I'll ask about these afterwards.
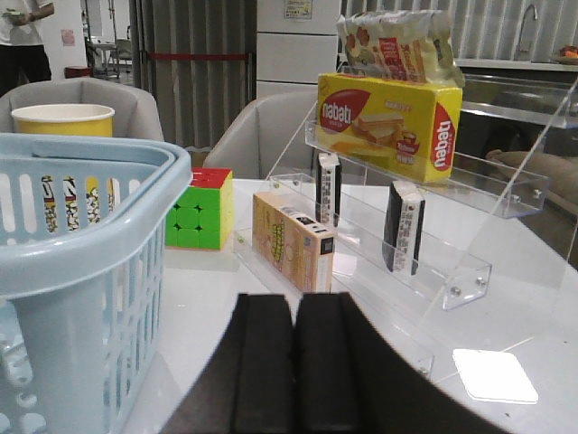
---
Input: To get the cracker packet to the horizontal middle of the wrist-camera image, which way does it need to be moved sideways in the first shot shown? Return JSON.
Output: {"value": "left"}
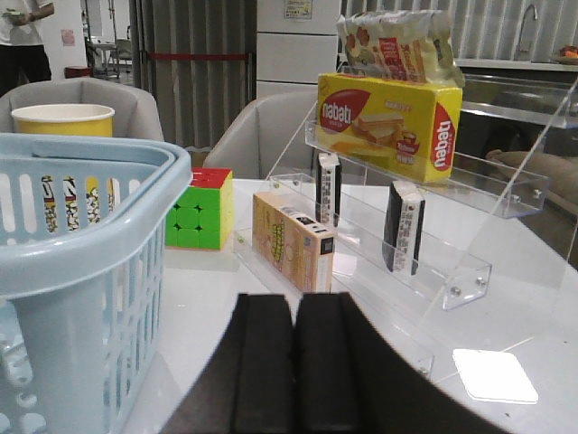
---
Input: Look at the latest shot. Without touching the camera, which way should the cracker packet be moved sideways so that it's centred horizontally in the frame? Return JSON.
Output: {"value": "left"}
